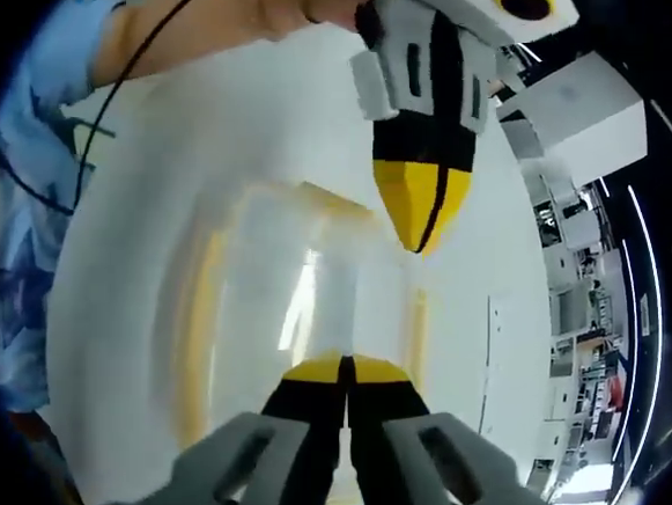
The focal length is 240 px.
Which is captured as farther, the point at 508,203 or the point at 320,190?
the point at 508,203

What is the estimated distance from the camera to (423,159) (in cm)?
9.3

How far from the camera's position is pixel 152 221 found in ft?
0.506

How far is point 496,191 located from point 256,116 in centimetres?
60.5

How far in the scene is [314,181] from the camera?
0.798 feet

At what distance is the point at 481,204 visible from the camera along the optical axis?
45.1 cm

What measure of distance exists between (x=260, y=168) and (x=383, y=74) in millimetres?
167

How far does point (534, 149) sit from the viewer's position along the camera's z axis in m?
1.071

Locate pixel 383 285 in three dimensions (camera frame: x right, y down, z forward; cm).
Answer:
(5.0, 3.5, 25.2)

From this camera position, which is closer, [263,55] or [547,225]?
[263,55]

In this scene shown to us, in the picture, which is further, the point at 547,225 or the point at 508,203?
the point at 547,225

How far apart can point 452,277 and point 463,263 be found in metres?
0.044

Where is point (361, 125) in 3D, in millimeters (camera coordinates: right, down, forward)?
(35, -179, 310)

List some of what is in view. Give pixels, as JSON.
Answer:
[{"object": "black cable", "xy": [128, 68]}, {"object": "clear storage box", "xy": [307, 282]}]

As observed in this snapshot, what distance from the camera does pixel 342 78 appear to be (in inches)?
12.99

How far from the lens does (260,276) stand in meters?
0.191

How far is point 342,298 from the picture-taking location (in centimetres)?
22.4

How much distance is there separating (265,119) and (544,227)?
462.3cm
